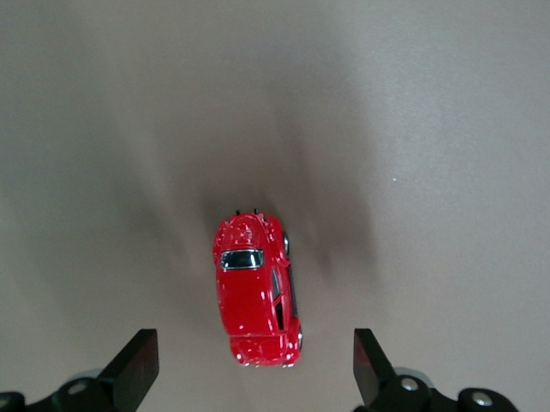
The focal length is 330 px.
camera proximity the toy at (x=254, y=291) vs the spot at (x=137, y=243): toy at (x=254, y=291)
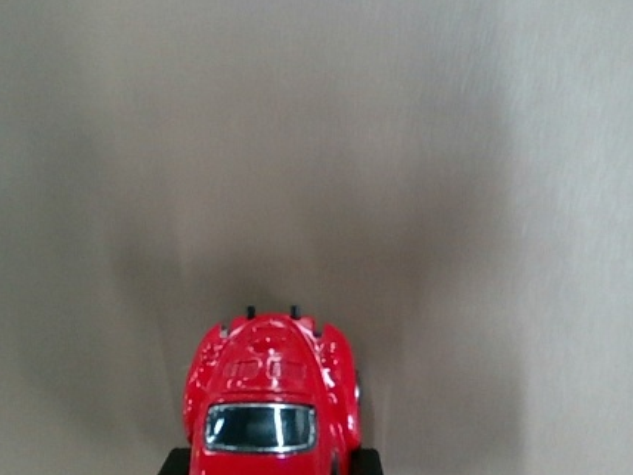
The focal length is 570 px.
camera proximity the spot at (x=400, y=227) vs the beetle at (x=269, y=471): beetle at (x=269, y=471)
